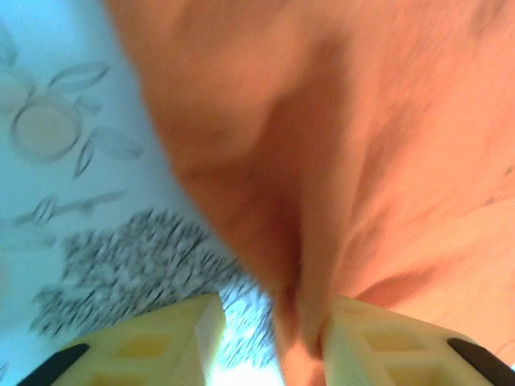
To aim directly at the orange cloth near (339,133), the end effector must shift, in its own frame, up.
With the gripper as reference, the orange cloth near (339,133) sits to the right.
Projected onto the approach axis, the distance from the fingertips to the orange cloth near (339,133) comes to 1.2 cm.
